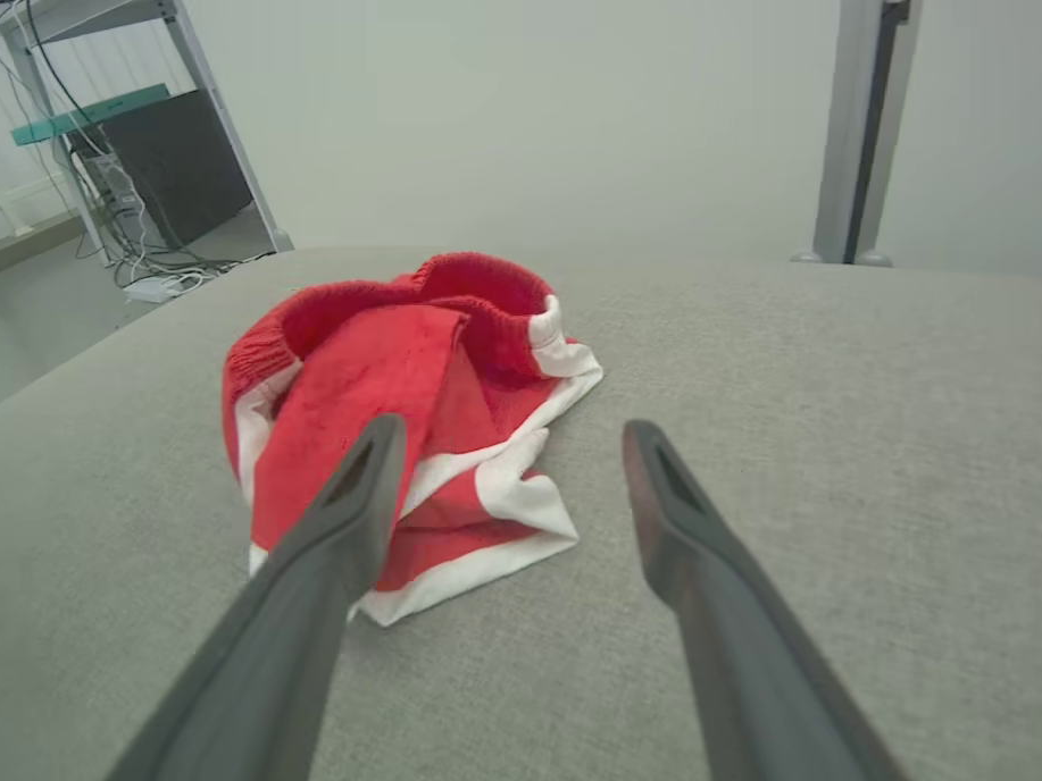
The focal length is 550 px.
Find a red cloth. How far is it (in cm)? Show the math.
Pixel: (439, 347)
Endpoints: (380, 283), (457, 594)
Apparent size = sqrt((457 - 380)^2 + (594 - 283)^2) = 320 px
Physical size: about 13.5 cm
Depth = focal length * physical size / apparent size = 550 * 13.5 / 320 = 23.2 cm
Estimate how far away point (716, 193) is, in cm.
63.8
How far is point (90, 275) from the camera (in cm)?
205.4
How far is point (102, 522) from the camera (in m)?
0.29
